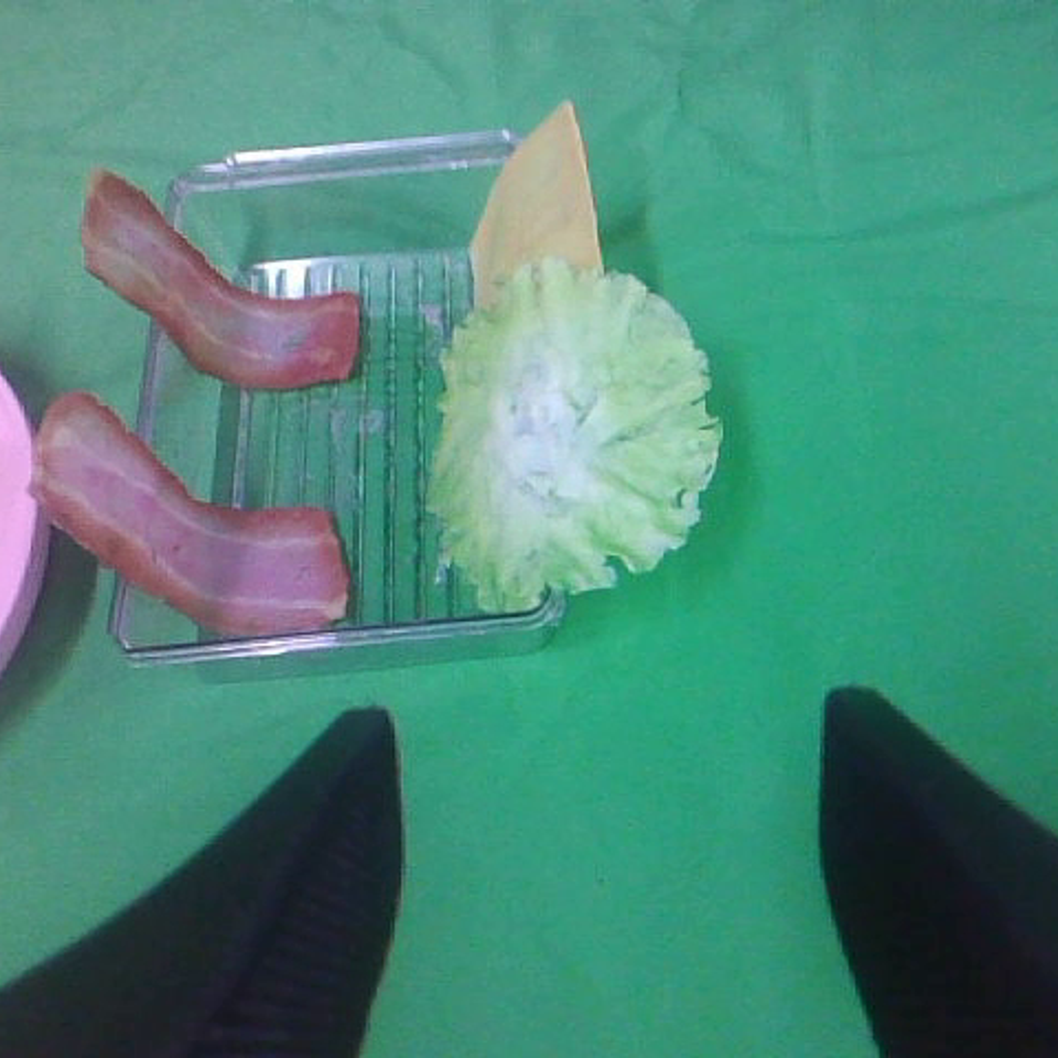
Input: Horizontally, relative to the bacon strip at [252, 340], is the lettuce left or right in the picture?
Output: right
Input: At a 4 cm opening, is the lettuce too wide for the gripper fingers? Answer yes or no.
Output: yes
